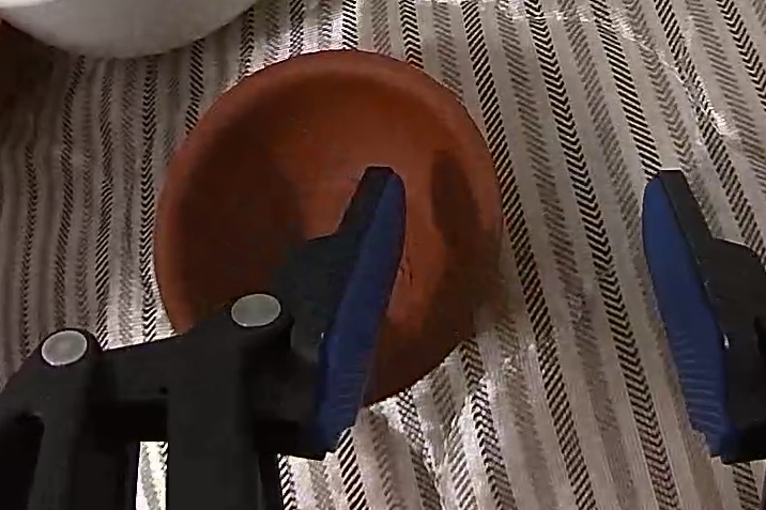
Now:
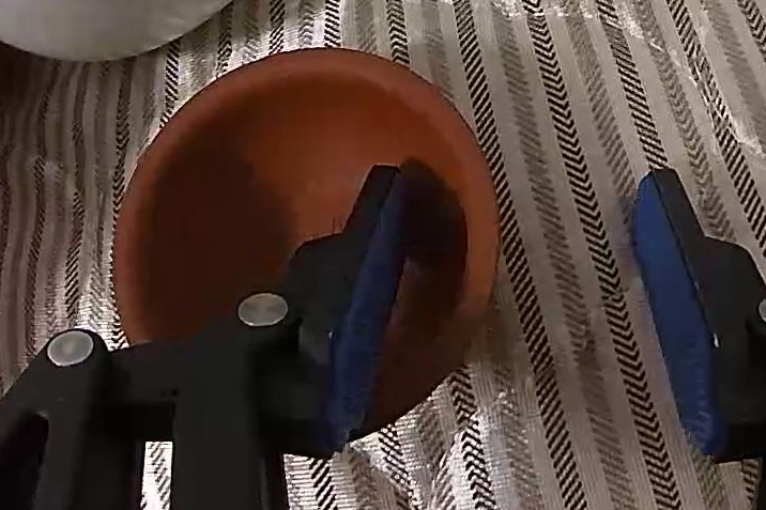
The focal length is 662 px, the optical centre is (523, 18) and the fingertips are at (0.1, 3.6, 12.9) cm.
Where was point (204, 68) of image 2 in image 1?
[228, 65]
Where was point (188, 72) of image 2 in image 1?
[213, 68]
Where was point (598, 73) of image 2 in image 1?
[594, 72]
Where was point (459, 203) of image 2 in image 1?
[467, 189]
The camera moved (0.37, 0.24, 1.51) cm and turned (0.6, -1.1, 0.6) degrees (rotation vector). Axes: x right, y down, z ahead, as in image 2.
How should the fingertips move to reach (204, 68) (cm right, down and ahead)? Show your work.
Same point in image 1: (228, 65)
Lens distortion: too large to triangulate
Depth: about 15.5 cm
Right of the camera: about -8.2 cm
Down from the camera: about 1.3 cm
From the fingertips = (right, down, depth) - fingertips = (-8.2, 1.3, 15.5) - (0.1, 3.6, 12.9) = (-8.3, -2.3, 2.6) cm
Between the fingers? no
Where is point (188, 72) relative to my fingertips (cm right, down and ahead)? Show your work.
Same point in image 1: (213, 68)
Lens distortion: too large to triangulate
Depth: about 15.5 cm
Right of the camera: about -8.6 cm
Down from the camera: about 1.4 cm
From the fingertips = (right, down, depth) - fingertips = (-8.6, 1.4, 15.5) - (0.1, 3.6, 12.9) = (-8.7, -2.2, 2.6) cm
Between the fingers? no
